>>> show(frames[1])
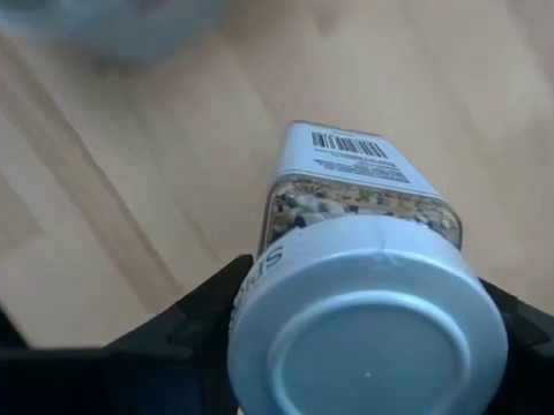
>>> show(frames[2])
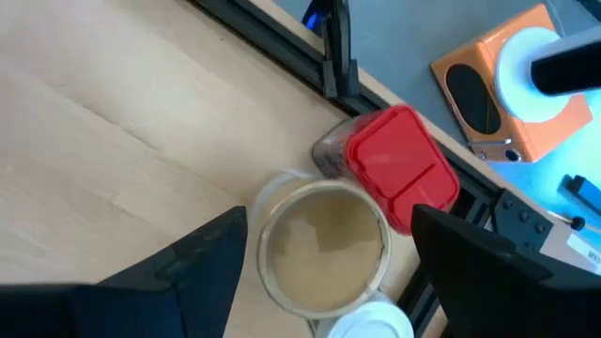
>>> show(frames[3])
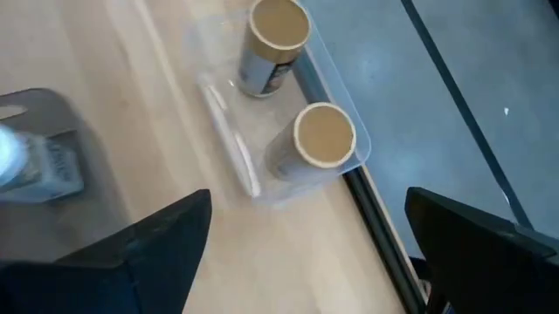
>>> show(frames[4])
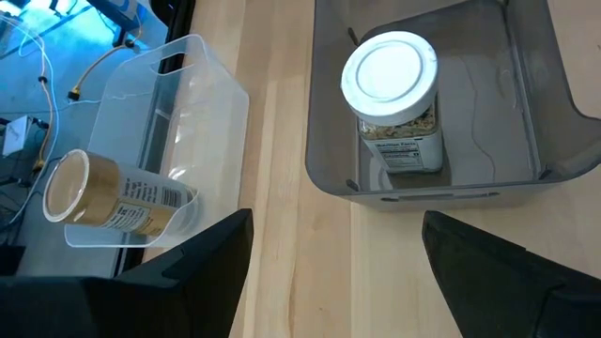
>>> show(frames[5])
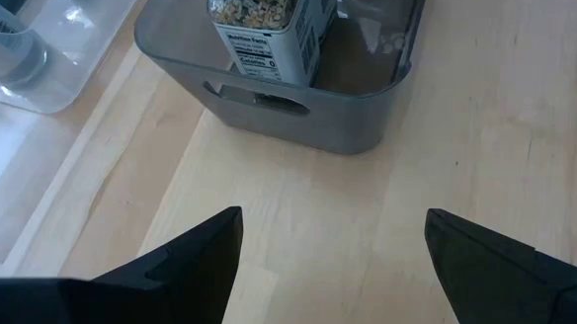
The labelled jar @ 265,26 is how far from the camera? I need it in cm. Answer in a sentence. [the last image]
The labelled jar @ 265,26 sits 15.5cm from the camera.
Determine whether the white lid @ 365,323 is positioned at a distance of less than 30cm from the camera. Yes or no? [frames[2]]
Yes.
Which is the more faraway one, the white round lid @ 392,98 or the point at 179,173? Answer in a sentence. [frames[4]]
Out of the white round lid @ 392,98 and the point at 179,173, the one further from the camera is the point at 179,173.
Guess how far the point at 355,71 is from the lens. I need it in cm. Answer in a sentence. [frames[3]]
The estimated depth of the point at 355,71 from the camera is 144.7cm.
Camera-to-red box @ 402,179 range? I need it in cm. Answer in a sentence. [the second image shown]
From the lens, the red box @ 402,179 is about 16.5cm away.
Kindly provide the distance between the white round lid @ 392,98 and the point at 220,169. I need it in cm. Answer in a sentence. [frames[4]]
The point at 220,169 lies at a distance from the white round lid @ 392,98 of about 22.5cm.
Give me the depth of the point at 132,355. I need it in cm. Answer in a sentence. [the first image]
From where the picture was taken, the point at 132,355 is about 3.9cm away.
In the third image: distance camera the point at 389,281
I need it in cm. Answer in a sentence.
Relative to the camera, the point at 389,281 sits at a depth of 36.0cm.
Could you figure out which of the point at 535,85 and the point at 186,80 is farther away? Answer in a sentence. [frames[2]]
Between the point at 535,85 and the point at 186,80, the greater distance from the camera belongs to the point at 535,85.
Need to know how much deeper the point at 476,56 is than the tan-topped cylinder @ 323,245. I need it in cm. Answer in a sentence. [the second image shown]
The depth gap between the tan-topped cylinder @ 323,245 and the farther point at 476,56 is 85.0cm.
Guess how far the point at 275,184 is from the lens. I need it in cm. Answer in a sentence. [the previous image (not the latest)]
The point at 275,184 has a depth from the camera of 28.6cm.
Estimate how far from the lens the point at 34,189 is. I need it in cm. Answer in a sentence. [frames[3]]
Measured from the camera, the point at 34,189 is 22.7cm away.
